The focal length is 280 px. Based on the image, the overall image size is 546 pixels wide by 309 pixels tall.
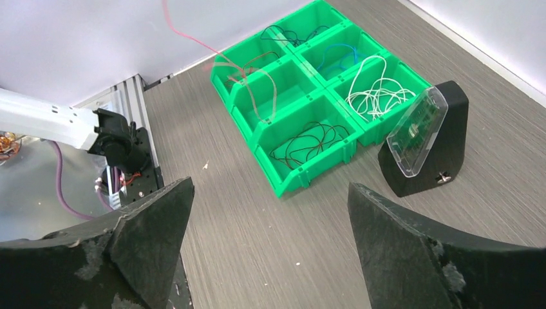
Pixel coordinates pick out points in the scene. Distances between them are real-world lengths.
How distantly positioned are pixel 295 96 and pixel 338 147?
8.40 inches

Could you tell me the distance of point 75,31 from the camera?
0.65m

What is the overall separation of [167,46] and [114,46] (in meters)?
0.13

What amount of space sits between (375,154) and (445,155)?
14.0 cm

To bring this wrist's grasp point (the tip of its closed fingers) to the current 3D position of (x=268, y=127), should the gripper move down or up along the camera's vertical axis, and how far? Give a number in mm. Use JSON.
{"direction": "up", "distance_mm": 68}

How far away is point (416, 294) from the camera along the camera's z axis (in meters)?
0.08

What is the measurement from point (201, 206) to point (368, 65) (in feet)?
1.39

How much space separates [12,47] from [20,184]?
1.080 ft

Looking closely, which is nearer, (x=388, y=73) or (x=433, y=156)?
(x=433, y=156)

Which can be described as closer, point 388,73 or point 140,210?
point 140,210

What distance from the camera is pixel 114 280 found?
0.08 metres

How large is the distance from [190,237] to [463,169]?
19.75 inches

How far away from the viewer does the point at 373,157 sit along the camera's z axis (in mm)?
518

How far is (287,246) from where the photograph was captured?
477 millimetres

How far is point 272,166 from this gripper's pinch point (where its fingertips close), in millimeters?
356

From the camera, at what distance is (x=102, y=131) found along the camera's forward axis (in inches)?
19.64

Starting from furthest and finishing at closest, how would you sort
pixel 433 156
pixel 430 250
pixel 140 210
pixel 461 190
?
1. pixel 461 190
2. pixel 433 156
3. pixel 140 210
4. pixel 430 250

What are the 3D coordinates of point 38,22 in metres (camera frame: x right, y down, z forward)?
(-0.525, -0.295, 0.615)

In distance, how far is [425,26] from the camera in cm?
64.0

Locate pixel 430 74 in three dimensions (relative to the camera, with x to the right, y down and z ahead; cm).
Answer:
(32.4, -16.9, 57.5)

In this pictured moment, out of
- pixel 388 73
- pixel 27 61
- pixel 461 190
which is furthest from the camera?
pixel 27 61

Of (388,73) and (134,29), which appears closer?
(388,73)

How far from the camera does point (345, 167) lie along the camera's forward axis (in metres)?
0.52

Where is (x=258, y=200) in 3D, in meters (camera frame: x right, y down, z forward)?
(-0.030, 0.086, 0.531)

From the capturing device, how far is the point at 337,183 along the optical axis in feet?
1.67

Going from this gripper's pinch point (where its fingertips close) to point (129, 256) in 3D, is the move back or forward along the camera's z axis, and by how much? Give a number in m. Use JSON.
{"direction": "back", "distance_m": 0.063}

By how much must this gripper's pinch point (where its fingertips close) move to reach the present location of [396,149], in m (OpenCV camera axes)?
(0.197, -0.027, 0.290)
